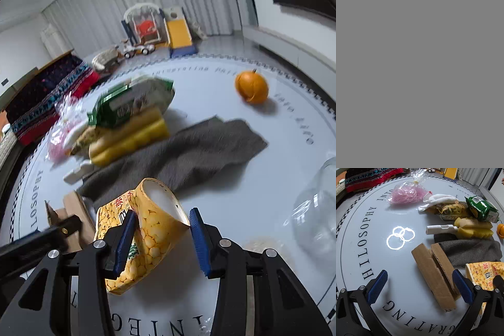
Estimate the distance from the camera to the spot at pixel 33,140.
around 127.4 cm
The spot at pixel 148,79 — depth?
around 16.6 cm
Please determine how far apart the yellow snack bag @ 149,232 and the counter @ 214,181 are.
around 9.7 cm
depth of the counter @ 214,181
around 16.7 cm
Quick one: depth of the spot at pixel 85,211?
around 17.9 cm
